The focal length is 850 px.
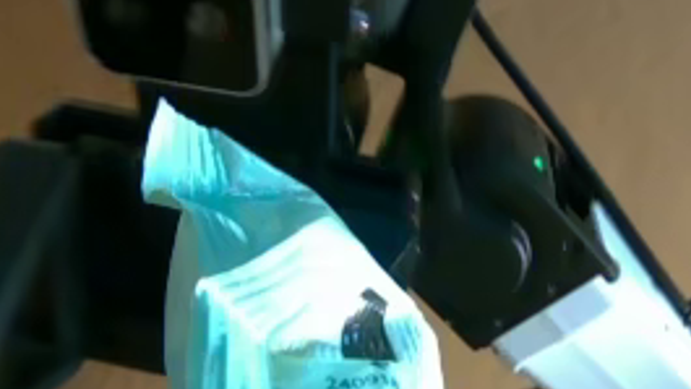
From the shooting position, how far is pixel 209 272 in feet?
0.28

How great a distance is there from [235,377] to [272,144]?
15.7 cm

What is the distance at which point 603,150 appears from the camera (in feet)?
2.86

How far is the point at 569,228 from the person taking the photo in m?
0.29

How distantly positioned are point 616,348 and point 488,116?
96 mm

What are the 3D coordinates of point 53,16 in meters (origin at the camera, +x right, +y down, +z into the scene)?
(-0.292, -0.175, 0.859)

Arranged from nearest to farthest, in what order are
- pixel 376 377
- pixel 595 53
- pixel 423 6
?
pixel 376 377 < pixel 423 6 < pixel 595 53

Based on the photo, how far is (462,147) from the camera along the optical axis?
0.28 metres

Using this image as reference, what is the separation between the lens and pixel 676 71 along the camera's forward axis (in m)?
0.84

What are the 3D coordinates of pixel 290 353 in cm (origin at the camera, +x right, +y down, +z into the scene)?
(-0.5, 1.5, 7.9)

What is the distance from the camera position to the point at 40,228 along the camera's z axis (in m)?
0.19

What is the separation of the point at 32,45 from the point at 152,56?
664 millimetres

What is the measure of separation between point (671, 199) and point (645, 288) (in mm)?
595

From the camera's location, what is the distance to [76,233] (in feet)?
0.69

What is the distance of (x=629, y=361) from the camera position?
0.31 metres

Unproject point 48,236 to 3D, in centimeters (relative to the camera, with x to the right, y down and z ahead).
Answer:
(-6.9, 1.0, 19.3)

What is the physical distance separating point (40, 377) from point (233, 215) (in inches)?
4.98

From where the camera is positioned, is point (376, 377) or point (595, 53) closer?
point (376, 377)

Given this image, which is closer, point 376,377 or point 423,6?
point 376,377

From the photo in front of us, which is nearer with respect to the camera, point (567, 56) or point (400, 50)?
point (400, 50)

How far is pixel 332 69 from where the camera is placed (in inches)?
8.82

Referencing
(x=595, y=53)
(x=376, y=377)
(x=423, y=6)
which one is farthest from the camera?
(x=595, y=53)

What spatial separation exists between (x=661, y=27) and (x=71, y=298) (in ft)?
2.46
